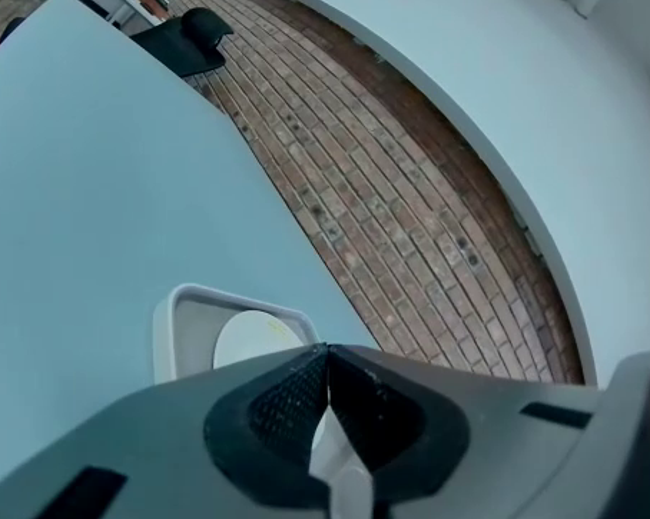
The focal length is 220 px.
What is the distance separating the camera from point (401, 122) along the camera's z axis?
0.701m

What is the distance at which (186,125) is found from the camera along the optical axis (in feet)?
1.363

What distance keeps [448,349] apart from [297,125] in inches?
42.12

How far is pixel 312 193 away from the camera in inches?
31.11

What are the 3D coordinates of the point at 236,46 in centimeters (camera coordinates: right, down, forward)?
(-51.6, -119.9, 84.2)

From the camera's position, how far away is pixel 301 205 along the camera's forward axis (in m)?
0.802

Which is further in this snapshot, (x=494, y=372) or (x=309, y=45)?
(x=309, y=45)

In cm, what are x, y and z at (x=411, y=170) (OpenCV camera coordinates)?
(31.5, -31.9, 70.9)

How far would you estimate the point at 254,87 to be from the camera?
2.708 feet

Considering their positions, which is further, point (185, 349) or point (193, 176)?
point (193, 176)

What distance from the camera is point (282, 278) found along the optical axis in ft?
1.424

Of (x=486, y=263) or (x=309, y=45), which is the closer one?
(x=486, y=263)

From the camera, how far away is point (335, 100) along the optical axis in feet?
2.460

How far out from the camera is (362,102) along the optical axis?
727mm

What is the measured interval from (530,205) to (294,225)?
802mm

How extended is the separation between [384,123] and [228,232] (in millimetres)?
717

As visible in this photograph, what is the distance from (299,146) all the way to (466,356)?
1.046 m

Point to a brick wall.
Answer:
(414, 199)
